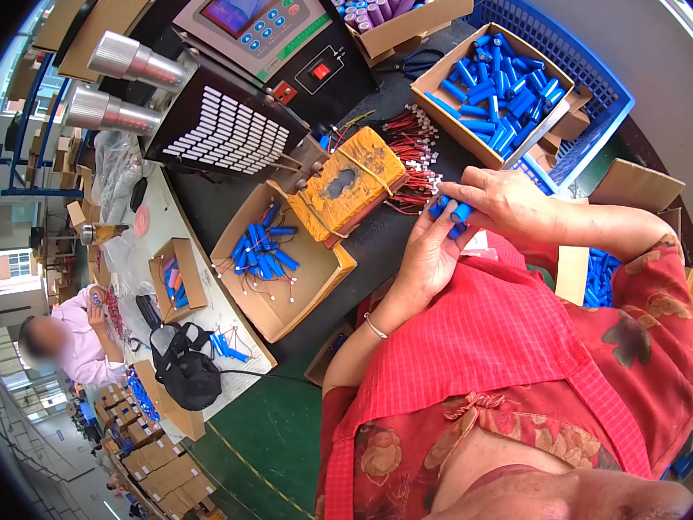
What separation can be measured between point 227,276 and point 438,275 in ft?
1.23

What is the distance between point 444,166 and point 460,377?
1.002 feet

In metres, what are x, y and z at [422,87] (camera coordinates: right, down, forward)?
(0.109, -0.258, 0.328)

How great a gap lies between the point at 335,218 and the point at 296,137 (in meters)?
0.14

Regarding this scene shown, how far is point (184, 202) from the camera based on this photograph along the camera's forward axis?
58.0 centimetres

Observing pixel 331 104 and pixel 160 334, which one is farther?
pixel 160 334

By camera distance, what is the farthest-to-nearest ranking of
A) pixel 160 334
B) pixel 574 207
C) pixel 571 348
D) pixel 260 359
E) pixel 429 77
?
1. pixel 160 334
2. pixel 260 359
3. pixel 429 77
4. pixel 574 207
5. pixel 571 348

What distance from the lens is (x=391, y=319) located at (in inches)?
12.68

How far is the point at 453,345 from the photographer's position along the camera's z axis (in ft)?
0.73

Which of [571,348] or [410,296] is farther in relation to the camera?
[410,296]

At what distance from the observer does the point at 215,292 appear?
51.3 cm

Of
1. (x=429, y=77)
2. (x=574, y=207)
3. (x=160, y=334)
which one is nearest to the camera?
(x=574, y=207)

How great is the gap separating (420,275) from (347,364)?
161 millimetres

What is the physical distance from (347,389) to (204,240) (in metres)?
0.45

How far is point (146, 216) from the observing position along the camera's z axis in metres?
0.60

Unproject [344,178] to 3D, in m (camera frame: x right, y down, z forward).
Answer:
(-0.003, -0.103, 0.330)

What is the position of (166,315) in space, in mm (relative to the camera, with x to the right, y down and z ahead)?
(-430, 132, 524)

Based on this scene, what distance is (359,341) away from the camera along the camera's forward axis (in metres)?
0.35

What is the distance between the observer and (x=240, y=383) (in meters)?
0.51

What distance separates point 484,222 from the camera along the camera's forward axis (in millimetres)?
265

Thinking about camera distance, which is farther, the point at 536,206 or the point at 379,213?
the point at 379,213

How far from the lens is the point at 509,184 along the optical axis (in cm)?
23.5

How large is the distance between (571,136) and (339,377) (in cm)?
139.8
